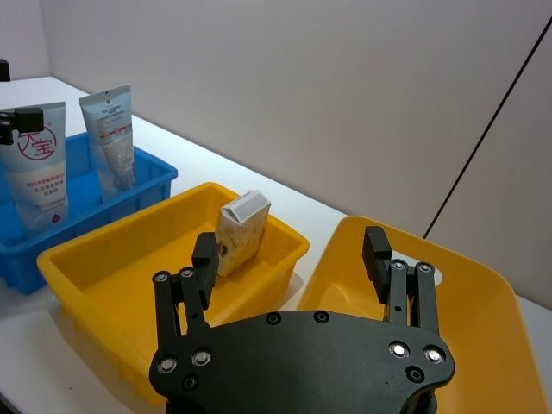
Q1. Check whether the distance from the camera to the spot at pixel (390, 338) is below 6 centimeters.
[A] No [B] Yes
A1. A

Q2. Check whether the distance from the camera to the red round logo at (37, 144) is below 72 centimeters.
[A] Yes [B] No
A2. A

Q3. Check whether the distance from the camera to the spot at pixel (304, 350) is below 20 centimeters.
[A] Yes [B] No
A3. A

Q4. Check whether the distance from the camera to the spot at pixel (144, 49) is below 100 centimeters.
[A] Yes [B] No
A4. A

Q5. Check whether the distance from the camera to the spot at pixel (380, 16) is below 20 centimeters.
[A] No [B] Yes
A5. A

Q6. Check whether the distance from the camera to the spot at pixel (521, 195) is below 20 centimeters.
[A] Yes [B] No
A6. B

